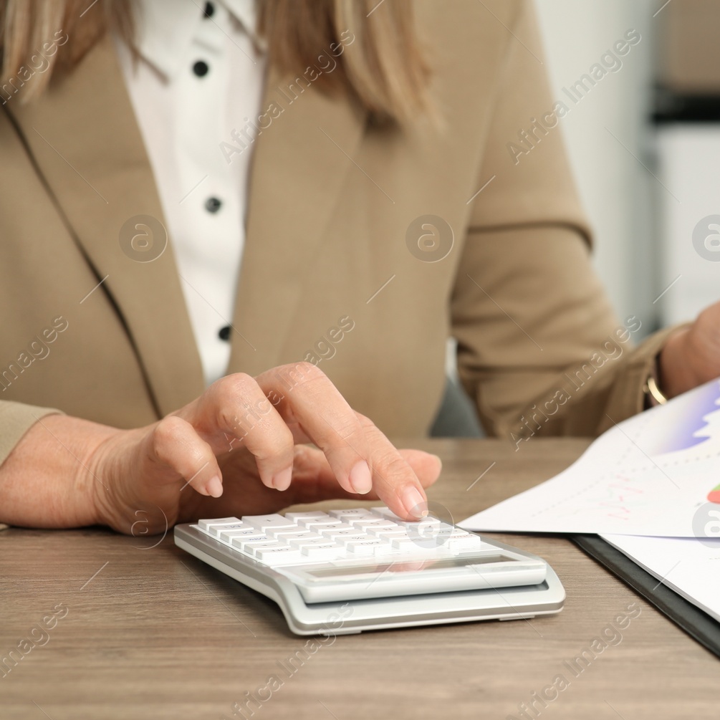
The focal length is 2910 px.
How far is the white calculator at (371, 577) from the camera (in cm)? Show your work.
Endpoints: (176, 529), (563, 602)
True size ~ 18.0 cm
Size in the image = sqrt((563 - 176)**2 + (602 - 529)**2) = 394 px
Depth = focal length * true size / size in the image = 2910 * 18.0 / 394 = 132.9 cm
